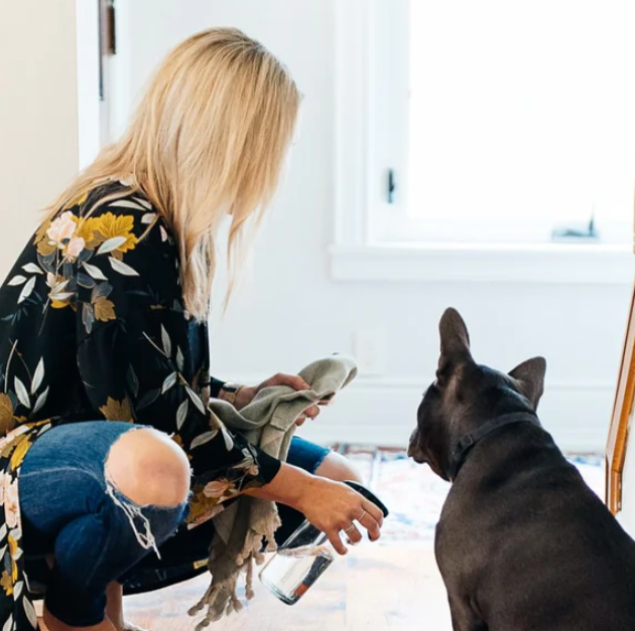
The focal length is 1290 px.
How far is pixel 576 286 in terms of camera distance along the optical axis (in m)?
4.03

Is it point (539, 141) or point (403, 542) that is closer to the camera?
point (403, 542)

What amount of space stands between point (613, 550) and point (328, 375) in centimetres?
65

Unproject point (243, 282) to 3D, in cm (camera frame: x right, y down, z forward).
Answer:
(-22, -10, 386)

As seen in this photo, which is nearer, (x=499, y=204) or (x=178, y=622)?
(x=178, y=622)

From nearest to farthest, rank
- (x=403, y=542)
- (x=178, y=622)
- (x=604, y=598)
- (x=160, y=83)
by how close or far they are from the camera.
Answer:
(x=604, y=598) → (x=160, y=83) → (x=178, y=622) → (x=403, y=542)

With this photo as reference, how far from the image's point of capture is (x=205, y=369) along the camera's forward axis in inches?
83.9

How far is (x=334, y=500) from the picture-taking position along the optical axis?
6.46ft

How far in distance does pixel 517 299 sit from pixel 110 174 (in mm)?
2263

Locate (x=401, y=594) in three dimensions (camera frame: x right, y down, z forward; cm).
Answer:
(16, 54, 253)

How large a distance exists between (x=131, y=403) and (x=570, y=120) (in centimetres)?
260

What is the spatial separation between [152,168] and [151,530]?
547 mm

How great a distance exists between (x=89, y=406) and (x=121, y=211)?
0.31 meters

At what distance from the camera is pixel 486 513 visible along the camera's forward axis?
179 cm

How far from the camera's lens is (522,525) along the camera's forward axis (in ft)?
5.74

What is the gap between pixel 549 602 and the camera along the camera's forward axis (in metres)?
1.70

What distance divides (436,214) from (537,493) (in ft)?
8.15

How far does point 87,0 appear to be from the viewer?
2449 mm

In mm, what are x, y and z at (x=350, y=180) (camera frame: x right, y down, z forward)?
(104, -428, 4056)

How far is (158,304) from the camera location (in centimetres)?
191

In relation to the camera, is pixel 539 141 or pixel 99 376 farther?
pixel 539 141

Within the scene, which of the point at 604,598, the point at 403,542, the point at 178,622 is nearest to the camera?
the point at 604,598

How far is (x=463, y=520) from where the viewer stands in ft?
5.95
